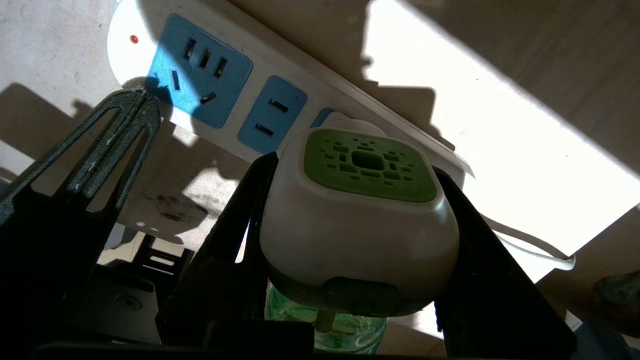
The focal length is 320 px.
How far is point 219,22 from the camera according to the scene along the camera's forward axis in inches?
4.52

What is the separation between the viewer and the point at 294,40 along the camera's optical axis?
147 mm

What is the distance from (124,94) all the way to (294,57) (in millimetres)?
62

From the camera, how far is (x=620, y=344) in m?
0.999

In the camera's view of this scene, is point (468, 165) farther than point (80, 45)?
Yes

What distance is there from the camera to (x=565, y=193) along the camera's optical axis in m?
0.202

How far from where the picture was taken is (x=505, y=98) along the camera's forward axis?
6.59 inches

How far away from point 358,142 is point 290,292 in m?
0.045

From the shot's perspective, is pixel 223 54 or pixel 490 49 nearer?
pixel 223 54

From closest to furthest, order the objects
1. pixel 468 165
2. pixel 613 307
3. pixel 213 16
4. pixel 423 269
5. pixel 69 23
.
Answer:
pixel 423 269, pixel 213 16, pixel 69 23, pixel 468 165, pixel 613 307

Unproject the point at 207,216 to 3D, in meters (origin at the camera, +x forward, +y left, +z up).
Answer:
(0.201, 0.069, -0.023)

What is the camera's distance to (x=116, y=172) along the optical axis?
119mm

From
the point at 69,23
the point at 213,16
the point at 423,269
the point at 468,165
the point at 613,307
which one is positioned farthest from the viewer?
the point at 613,307

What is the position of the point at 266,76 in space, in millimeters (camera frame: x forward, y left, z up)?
(123, 20, 39)

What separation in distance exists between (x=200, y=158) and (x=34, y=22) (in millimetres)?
90

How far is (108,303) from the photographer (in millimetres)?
129

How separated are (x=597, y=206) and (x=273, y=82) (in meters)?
0.224

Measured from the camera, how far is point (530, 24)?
15.0cm

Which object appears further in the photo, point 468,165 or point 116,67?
point 468,165

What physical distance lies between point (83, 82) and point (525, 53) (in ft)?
0.707

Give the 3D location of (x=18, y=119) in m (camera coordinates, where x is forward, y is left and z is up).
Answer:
(0.165, 0.154, 0.031)

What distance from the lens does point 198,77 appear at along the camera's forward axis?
0.124 m

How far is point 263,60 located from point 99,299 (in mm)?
113
